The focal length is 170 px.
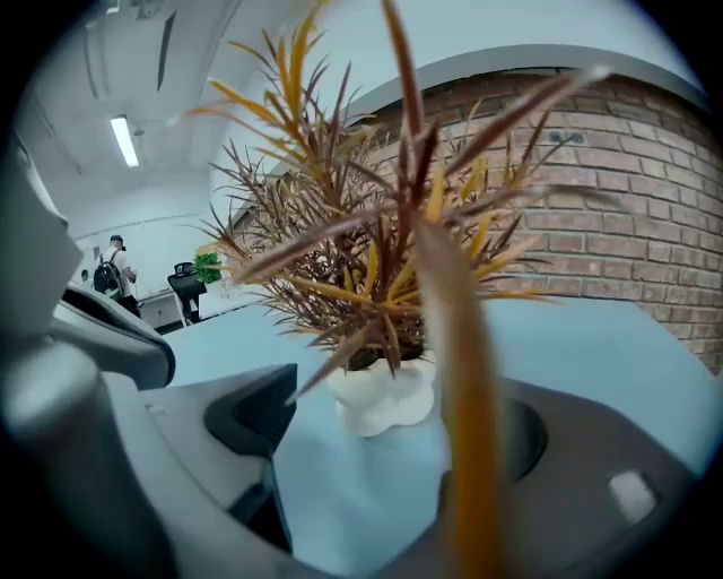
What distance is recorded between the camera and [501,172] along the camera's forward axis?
1.095 feet

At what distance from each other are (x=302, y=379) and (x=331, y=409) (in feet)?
0.229

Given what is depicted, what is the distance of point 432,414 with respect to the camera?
0.136 metres

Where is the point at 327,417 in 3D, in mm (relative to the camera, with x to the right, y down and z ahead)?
(-37, 134, 147)

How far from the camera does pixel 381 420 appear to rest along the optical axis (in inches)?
4.80

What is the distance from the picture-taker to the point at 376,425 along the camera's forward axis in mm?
122

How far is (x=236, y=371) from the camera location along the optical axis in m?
0.220

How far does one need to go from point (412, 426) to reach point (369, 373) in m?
0.083

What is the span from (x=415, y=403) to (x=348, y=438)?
0.069 meters

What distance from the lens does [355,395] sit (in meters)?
0.114

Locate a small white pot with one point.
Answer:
(382,396)

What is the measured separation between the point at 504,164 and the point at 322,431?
654mm

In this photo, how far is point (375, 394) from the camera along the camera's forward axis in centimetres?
12.4

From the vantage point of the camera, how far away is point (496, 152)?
321 millimetres

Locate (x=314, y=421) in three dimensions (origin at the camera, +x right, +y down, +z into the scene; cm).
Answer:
(-5.0, 13.7, 14.3)
